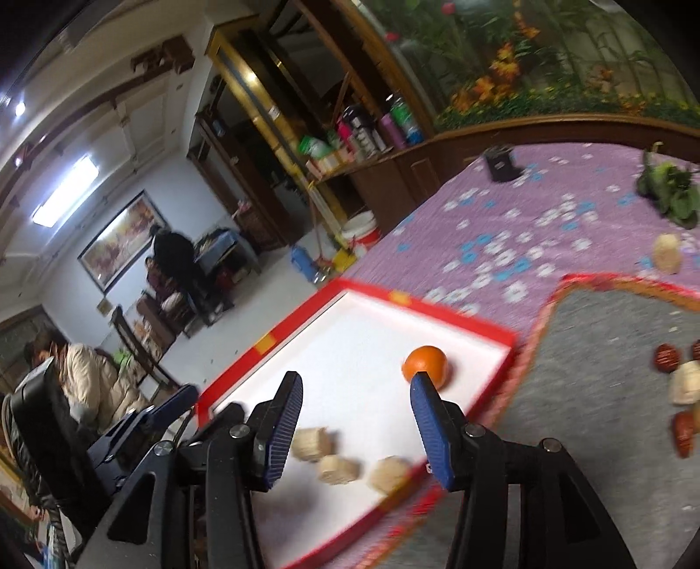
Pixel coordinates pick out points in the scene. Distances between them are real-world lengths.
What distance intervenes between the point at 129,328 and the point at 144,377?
11.329 feet

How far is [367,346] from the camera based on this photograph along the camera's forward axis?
273mm

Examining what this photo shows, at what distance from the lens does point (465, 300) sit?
0.843 feet

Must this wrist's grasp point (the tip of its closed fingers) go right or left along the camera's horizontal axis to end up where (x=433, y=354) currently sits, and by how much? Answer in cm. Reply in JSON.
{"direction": "right", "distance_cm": 5.7}

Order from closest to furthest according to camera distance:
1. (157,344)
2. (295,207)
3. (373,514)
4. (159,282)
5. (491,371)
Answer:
1. (373,514)
2. (491,371)
3. (159,282)
4. (157,344)
5. (295,207)

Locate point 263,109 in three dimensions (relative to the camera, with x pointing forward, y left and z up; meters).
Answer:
(1.685, 0.736, 1.680)

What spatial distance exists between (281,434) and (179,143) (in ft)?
18.81

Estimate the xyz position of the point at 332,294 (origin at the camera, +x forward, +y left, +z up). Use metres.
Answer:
(0.370, 0.027, 0.023)

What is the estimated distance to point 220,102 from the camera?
251.8cm

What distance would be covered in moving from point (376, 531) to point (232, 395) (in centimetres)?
25.4

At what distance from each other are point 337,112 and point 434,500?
2.30 metres

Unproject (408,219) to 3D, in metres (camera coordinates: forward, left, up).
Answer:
(0.446, -0.098, 0.162)

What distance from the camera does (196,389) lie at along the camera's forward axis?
0.20 meters

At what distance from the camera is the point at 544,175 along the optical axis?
34.8cm

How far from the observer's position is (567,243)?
0.22 meters

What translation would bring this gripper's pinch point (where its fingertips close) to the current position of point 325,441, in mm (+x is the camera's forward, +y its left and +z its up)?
(55, 21, -61)

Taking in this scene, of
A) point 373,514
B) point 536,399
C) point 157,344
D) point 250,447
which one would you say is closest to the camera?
point 250,447

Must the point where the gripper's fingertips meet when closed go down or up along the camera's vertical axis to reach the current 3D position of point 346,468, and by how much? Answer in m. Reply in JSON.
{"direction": "down", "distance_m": 0.068}

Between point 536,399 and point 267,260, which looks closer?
point 536,399

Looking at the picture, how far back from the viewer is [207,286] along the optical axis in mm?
3222

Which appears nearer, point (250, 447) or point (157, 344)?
point (250, 447)

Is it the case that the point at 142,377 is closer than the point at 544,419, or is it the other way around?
the point at 544,419

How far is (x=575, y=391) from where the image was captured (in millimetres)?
128

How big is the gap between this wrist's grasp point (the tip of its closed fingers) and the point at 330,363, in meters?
0.15

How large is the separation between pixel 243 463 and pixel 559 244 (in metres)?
0.33

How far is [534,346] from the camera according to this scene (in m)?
0.17

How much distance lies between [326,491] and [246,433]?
0.433 feet
